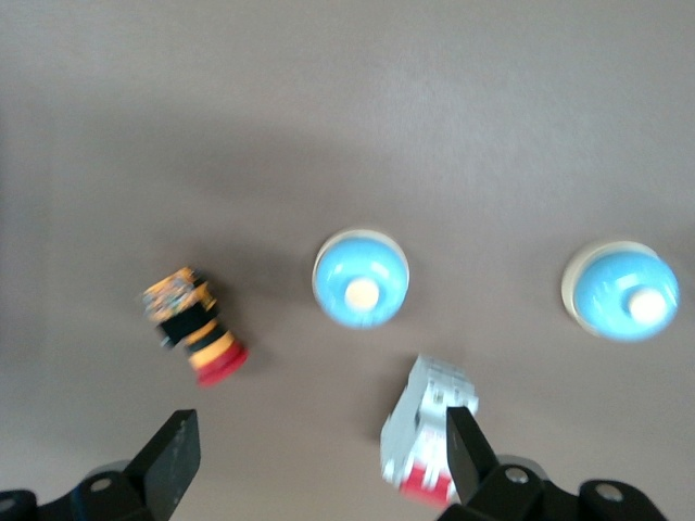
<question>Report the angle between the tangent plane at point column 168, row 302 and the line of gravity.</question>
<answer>80°.</answer>
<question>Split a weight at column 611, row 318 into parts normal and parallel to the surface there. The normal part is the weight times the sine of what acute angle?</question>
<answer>57°.</answer>
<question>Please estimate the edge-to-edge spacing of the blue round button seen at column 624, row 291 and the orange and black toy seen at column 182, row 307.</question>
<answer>21.9 cm.</answer>
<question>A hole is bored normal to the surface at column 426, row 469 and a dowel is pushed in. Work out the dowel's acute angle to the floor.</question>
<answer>77°.</answer>
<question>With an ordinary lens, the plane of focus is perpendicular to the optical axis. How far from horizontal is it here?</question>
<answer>16°.</answer>
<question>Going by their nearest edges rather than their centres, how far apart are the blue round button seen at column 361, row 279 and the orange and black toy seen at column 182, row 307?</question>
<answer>6.4 cm.</answer>
